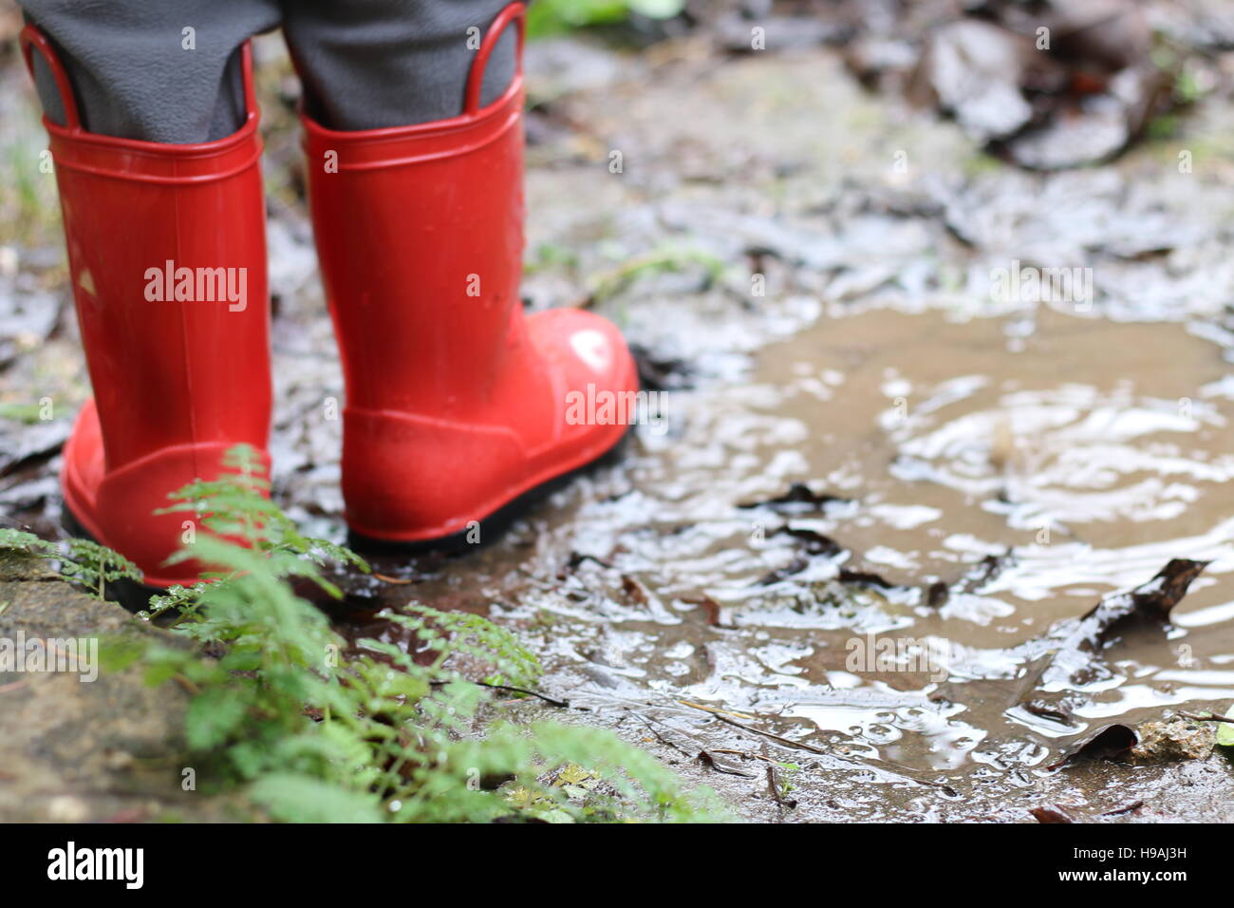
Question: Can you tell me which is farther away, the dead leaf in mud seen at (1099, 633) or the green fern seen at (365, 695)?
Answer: In this photo, of the dead leaf in mud seen at (1099, 633) and the green fern seen at (365, 695), the more distant one is the dead leaf in mud.

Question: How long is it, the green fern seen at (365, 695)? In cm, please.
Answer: The real-world length of the green fern seen at (365, 695) comes to approximately 26.9 cm.

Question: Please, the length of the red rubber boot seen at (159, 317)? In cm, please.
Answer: A ruler laid along the red rubber boot seen at (159, 317) would read about 23.5 cm.

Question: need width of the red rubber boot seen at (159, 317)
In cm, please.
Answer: From the image, the width of the red rubber boot seen at (159, 317) is estimated at 8.2 cm.

